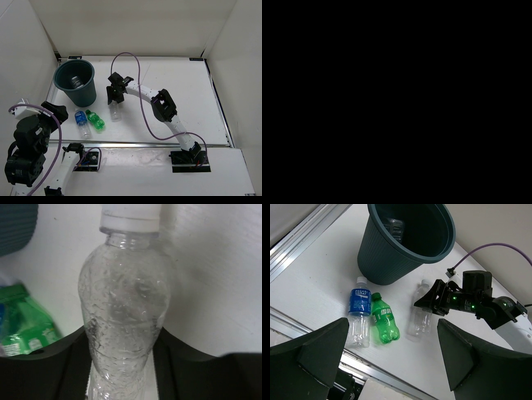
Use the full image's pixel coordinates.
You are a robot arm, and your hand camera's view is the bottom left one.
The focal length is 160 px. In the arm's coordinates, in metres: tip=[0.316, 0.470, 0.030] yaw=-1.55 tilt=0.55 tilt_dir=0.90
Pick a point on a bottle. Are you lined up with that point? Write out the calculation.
Bottle: at (122, 310)
Going straight down, the gripper lands at: (124, 322)
Error right in the picture ~ 0.019 m
Error up in the picture ~ 0.041 m
Picture right, in the arm's axes = (cos(yaw), sin(yaw)) = (cos(-1.55), sin(-1.55)) = (0.021, -1.000)
Picture up, in the arm's axes = (-sin(yaw), cos(yaw)) = (1.000, 0.021)
Move = error right * picture right + error up * picture up = 0.019 * (0.021, -1.000) + 0.041 * (1.000, 0.021) = (0.041, -0.018) m
Goal = tip + move = (0.316, 0.470) + (0.041, -0.018) = (0.357, 0.452) m
Length of the move = sqrt(0.041**2 + (-0.018)**2) = 0.045 m
Lined up (within 0.02 m)? 0.045 >= 0.02, so no
